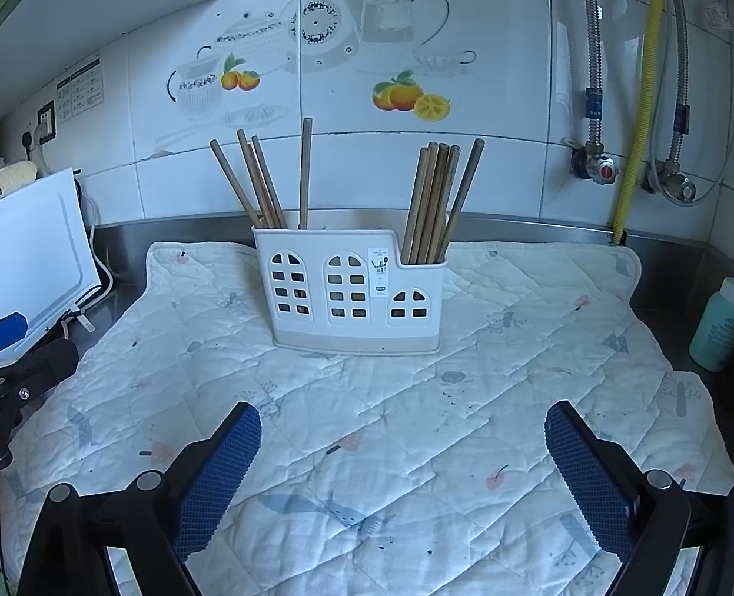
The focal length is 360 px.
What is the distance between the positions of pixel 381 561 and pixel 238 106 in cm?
55.3

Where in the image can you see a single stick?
[305, 173]

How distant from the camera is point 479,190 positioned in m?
0.455

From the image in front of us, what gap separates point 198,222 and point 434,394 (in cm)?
44.2

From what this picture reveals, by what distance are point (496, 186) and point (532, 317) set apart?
7.12 inches

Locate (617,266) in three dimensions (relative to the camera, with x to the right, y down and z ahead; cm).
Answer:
(35.0, -4.6, 42.0)

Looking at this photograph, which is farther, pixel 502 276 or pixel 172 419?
pixel 502 276

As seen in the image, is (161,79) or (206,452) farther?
(161,79)

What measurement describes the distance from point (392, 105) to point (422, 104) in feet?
0.124

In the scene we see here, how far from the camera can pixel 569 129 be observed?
1.266 ft

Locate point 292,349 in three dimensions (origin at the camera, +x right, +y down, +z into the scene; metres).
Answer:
(-0.086, 0.059, 0.407)

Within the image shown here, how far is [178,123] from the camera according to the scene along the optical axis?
472 mm

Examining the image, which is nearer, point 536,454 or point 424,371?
point 536,454

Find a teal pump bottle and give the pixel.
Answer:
[720,326]

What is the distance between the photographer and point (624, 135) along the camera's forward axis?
1.201 feet

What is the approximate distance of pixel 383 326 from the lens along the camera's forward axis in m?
0.376

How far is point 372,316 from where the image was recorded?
37.2 cm

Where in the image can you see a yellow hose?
(648, 81)

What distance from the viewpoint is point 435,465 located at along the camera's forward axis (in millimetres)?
262

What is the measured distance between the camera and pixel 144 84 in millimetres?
443
